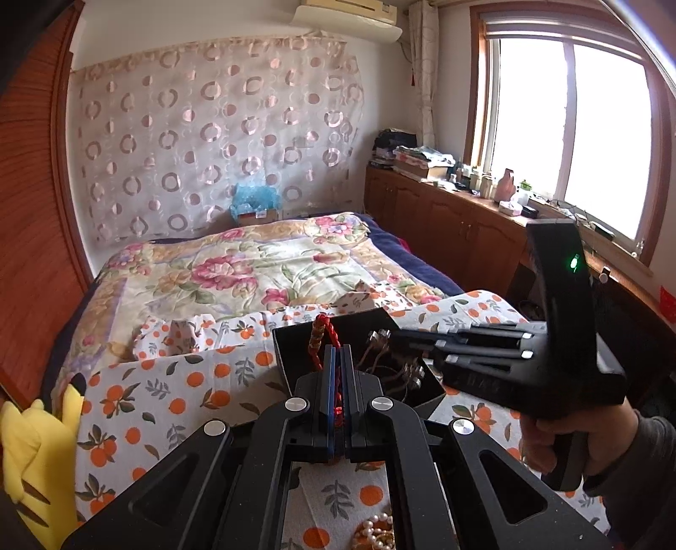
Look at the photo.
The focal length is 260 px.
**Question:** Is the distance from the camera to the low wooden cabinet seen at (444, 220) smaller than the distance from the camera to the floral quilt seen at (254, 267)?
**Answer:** No.

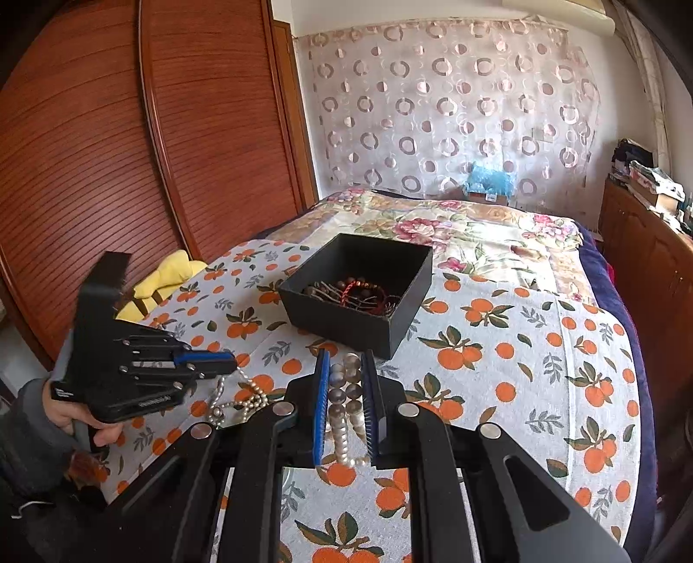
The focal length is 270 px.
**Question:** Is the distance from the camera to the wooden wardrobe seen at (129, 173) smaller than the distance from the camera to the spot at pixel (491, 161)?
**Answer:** Yes.

